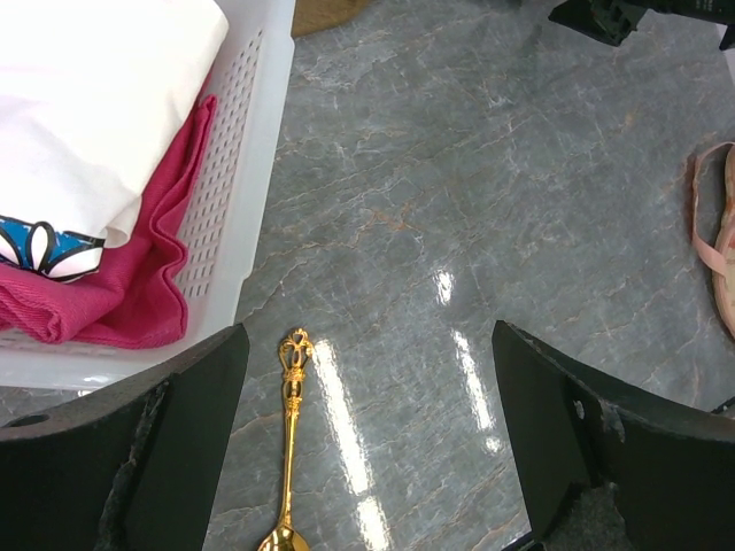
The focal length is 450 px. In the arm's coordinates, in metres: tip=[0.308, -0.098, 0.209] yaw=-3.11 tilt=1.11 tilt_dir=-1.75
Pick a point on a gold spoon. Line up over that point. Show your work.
Gold spoon: pixel (294, 350)
Where the gripper would land: (265, 350)
Gap right in the image ≈ 0.022 m
Gap up in the image ≈ 0.000 m
Image right, in the arm's axes = (cos(yaw), sin(yaw)) = (cos(-3.11), sin(-3.11)) = (-1.000, -0.032)
Image up, in the arm's axes = (-sin(yaw), cos(yaw)) = (0.032, -1.000)
Move = gap right · image right + gap up · image up = 0.022 · (-1.000, -0.032) + 0.000 · (0.032, -1.000) = (-0.022, -0.001) m
Goal = tip + move = (0.308, -0.098) + (-0.022, -0.001) = (0.286, -0.099) m
Distance to move = √((-0.022)² + (-0.001)²) = 0.022 m
Lined up before the move (within 0.02 m)? 0.022 ≥ 0.02, so no
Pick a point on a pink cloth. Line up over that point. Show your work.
Pink cloth: pixel (129, 304)
Where the gripper would land: (265, 350)
Gap right in the image ≈ -0.086 m
Gap up in the image ≈ 0.024 m
Image right, in the arm's axes = (cos(yaw), sin(yaw)) = (cos(-3.11), sin(-3.11)) = (-1.000, -0.032)
Image up, in the arm's axes = (-sin(yaw), cos(yaw)) = (0.032, -1.000)
Move = gap right · image right + gap up · image up = -0.086 · (-1.000, -0.032) + 0.024 · (0.032, -1.000) = (0.087, -0.021) m
Goal = tip + move = (0.308, -0.098) + (0.087, -0.021) = (0.395, -0.119) m
Distance to move = √(0.087² + (-0.021)²) = 0.089 m
Lined up before the move (within 0.02 m)? 0.089 ≥ 0.02, so no
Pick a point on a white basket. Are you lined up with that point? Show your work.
White basket: pixel (250, 69)
Where the gripper would land: (265, 350)
Gap right in the image ≈ -0.031 m
Gap up in the image ≈ 0.161 m
Image right, in the arm's axes = (cos(yaw), sin(yaw)) = (cos(-3.11), sin(-3.11)) = (-1.000, -0.032)
Image up, in the arm's axes = (-sin(yaw), cos(yaw)) = (0.032, -1.000)
Move = gap right · image right + gap up · image up = -0.031 · (-1.000, -0.032) + 0.161 · (0.032, -1.000) = (0.036, -0.160) m
Goal = tip + move = (0.308, -0.098) + (0.036, -0.160) = (0.344, -0.258) m
Distance to move = √(0.036² + (-0.160)²) = 0.164 m
Lined up (within 0.02 m)? 0.164 ≥ 0.02, so no
